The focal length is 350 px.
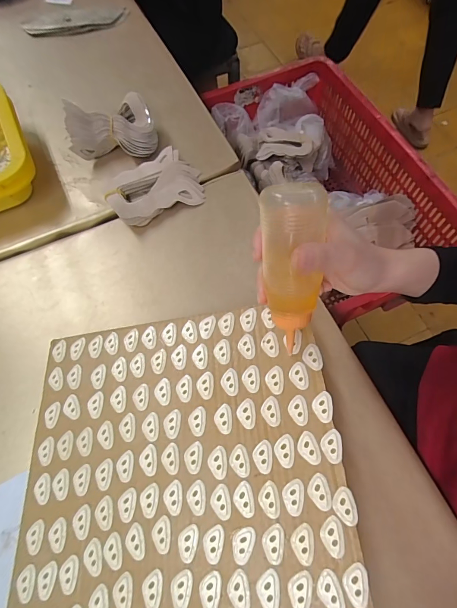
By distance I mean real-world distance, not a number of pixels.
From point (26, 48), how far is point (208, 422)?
2.316ft

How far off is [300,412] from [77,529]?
8.60 inches

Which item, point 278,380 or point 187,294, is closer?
point 278,380

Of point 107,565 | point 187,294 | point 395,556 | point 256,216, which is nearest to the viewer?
point 107,565

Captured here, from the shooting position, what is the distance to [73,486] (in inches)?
12.33

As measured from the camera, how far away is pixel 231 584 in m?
0.255

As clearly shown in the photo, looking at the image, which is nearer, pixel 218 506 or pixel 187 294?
pixel 218 506

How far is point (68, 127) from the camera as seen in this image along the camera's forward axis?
46.3 cm

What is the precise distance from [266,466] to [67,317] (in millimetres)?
280

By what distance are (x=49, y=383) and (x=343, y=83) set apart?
87.4cm

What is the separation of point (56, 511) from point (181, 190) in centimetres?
38.1

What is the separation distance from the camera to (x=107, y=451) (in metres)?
0.322

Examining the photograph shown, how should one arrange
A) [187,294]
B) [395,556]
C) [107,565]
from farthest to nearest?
1. [187,294]
2. [395,556]
3. [107,565]

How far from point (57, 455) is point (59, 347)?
0.375ft

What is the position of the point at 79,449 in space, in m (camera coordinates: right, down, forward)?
(-0.142, 0.140, 0.327)

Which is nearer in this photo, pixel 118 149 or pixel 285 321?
pixel 285 321

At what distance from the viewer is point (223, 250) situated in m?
0.442

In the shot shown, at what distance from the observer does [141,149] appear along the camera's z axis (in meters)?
0.477

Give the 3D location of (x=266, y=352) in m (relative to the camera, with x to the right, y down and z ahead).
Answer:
(0.037, 0.048, 0.335)

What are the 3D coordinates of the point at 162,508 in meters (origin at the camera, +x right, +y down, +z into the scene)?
(-0.056, 0.174, 0.289)

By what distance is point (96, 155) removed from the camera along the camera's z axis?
496 millimetres

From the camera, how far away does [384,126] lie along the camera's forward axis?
740 millimetres

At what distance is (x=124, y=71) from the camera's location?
1.854 ft
